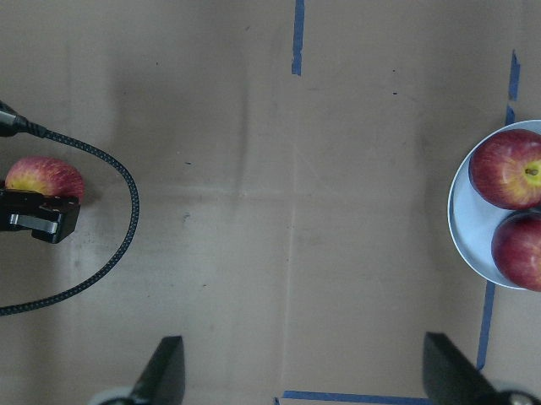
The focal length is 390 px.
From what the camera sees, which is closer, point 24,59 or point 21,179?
point 21,179

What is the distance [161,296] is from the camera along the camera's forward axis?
458 millimetres

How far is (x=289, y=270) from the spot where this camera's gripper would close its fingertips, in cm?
29.2

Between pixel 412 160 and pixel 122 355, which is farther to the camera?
pixel 122 355

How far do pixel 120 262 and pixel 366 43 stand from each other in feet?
1.21

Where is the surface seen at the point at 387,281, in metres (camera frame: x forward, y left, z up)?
(0.451, -0.133, -0.089)

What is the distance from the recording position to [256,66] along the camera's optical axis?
1.402ft

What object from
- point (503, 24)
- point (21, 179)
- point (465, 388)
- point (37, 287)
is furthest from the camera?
point (37, 287)

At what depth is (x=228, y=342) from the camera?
0.46 m

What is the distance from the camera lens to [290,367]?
465 millimetres

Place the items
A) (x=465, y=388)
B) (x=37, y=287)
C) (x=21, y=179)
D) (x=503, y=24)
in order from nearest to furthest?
(x=465, y=388) < (x=21, y=179) < (x=503, y=24) < (x=37, y=287)

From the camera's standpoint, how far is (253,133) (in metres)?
0.44

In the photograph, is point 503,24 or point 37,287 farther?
point 37,287

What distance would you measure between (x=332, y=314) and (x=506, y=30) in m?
0.36

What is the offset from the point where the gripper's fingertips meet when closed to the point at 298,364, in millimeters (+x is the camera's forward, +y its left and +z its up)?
(304, -20, -133)

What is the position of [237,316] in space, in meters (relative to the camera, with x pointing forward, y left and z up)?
(0.459, 0.039, -0.133)

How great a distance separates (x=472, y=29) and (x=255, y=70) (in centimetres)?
23.7

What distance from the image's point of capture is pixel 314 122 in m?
0.43

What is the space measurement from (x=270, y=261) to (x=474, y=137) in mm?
266

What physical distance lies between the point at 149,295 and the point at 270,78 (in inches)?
11.19

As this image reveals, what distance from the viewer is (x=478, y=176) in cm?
38.9

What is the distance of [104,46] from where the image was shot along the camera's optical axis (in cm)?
42.8

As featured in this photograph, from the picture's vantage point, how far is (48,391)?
0.47 meters

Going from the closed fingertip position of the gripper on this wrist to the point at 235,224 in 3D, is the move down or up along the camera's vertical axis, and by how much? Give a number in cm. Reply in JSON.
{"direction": "up", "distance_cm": 3.4}

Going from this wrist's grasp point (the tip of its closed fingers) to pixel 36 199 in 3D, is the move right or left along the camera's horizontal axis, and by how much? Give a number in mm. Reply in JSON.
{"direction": "left", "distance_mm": 220}

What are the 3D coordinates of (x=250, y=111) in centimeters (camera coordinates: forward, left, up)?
(43.3, 2.3, 10.2)

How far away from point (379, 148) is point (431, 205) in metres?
0.09
